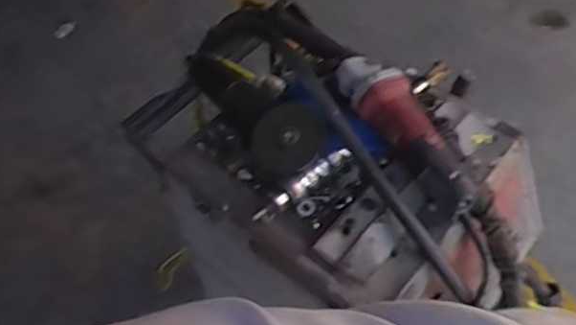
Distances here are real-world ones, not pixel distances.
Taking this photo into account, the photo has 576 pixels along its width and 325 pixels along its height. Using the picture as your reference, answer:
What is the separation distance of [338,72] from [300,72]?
74 millimetres

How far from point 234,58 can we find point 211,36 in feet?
0.284

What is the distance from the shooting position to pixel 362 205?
0.737 metres

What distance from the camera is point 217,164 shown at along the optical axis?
792 mm

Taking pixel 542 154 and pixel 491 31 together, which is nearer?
pixel 542 154

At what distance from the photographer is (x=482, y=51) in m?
2.161

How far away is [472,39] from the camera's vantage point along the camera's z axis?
2203mm

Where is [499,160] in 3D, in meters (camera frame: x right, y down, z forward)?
(0.306, -0.003, 0.821)

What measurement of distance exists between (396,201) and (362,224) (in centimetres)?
6.6

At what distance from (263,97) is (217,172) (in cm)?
13.8

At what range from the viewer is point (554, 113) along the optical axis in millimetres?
1920

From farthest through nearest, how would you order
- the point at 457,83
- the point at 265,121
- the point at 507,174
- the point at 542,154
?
the point at 542,154 → the point at 457,83 → the point at 507,174 → the point at 265,121

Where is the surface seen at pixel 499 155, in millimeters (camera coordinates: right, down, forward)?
(310, -10, 830)

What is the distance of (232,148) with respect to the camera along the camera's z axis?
0.811 m

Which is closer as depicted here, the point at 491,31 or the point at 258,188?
the point at 258,188

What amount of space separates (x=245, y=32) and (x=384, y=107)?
292 millimetres

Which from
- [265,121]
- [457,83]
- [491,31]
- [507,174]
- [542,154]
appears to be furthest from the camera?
[491,31]

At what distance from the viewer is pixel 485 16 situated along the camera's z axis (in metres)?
2.200

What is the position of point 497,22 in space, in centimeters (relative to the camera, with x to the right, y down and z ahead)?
(79.8, -53.3, 216.8)

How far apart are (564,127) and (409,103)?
1339 mm

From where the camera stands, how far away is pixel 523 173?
0.859 m

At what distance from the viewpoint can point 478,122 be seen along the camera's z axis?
846 millimetres

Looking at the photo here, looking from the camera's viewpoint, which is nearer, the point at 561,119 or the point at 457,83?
the point at 457,83
